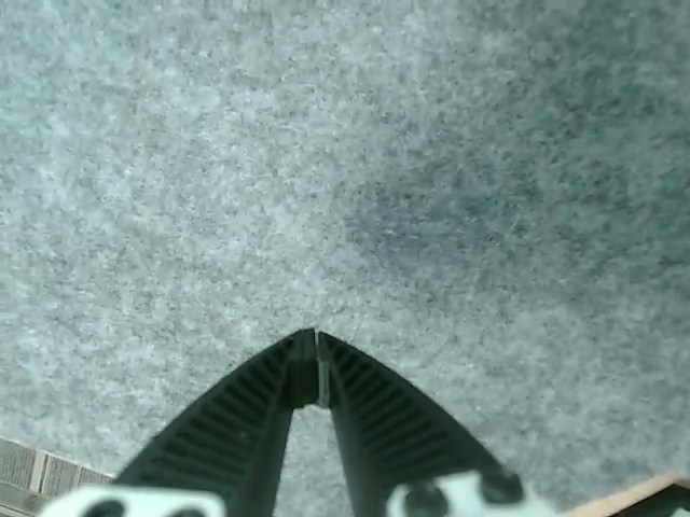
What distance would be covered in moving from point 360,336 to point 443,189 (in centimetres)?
5.7

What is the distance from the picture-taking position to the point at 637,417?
164mm

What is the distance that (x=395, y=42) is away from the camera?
13.6 cm

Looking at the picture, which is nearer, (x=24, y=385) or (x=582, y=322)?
(x=582, y=322)

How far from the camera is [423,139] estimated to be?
0.471 feet

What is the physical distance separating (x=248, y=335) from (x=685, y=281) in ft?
0.462

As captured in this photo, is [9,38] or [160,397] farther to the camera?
[160,397]

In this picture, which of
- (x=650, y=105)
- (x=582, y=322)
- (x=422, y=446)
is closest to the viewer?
(x=422, y=446)

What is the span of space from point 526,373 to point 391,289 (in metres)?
0.054

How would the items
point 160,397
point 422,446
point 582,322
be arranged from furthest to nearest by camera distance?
point 160,397 → point 582,322 → point 422,446

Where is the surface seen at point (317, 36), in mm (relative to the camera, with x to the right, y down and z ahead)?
(-7, -63, 137)

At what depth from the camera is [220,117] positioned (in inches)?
5.78

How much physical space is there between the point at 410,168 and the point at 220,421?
9.0cm

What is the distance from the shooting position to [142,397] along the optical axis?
0.596 feet

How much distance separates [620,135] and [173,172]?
0.437 feet

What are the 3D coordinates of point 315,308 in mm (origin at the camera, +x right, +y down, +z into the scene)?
(-9, 16, 164)

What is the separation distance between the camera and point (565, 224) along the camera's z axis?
0.148 m

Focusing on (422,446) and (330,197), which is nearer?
(422,446)

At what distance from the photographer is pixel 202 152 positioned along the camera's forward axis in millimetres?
151

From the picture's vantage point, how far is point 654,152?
13.9cm

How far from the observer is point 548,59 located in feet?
0.440

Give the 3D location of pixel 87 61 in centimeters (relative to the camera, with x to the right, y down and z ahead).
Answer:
(-7.6, -5.9, 14.5)

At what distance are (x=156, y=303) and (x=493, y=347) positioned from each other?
11.5 centimetres
